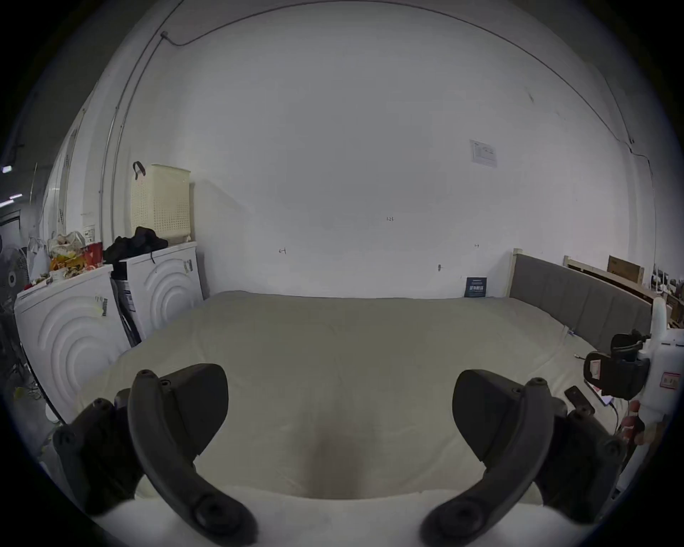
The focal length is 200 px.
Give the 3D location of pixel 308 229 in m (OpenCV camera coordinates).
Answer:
(-0.201, -0.267, 1.167)

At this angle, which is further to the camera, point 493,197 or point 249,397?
point 493,197

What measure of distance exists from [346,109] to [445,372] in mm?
1413

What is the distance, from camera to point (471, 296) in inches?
47.90

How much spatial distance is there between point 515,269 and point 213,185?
215.8cm

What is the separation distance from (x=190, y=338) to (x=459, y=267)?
1.509 meters

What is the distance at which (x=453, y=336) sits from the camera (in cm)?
72.5

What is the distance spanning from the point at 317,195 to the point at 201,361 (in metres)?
1.009

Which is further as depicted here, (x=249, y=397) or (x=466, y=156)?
(x=466, y=156)

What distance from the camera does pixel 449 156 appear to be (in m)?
1.003

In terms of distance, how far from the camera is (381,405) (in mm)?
432

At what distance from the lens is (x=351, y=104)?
3.123ft

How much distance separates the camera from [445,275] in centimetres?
119.3

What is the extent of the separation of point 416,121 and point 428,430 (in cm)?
146.4

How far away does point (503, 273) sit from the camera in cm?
116.0

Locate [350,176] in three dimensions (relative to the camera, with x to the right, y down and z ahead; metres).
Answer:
(0.045, -0.569, 1.078)

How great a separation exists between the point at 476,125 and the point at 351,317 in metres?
1.495

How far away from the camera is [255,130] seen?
3.321 ft

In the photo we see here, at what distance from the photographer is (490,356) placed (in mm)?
563

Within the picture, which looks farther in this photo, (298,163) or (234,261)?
(234,261)

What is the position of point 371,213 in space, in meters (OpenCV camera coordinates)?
(0.170, -0.355, 1.125)
